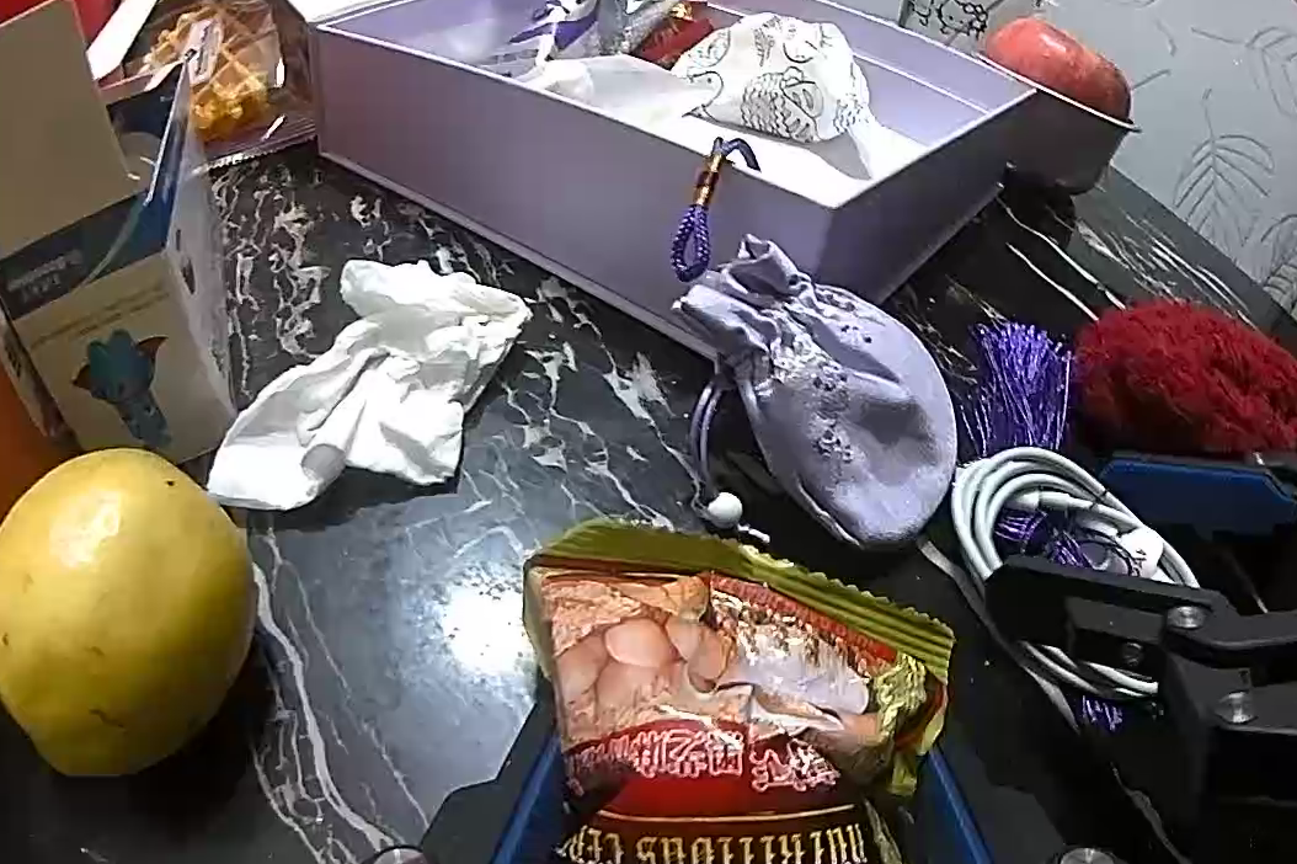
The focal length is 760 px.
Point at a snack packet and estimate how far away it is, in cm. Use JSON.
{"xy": [741, 704], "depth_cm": 9.4}
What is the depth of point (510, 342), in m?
0.185
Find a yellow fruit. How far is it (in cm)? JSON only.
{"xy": [112, 593], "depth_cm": 8.5}
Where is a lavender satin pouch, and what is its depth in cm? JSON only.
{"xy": [844, 399], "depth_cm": 15.3}
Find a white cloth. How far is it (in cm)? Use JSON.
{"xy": [385, 399], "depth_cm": 15.9}
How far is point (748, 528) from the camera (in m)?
0.171
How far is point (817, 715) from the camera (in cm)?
9.6
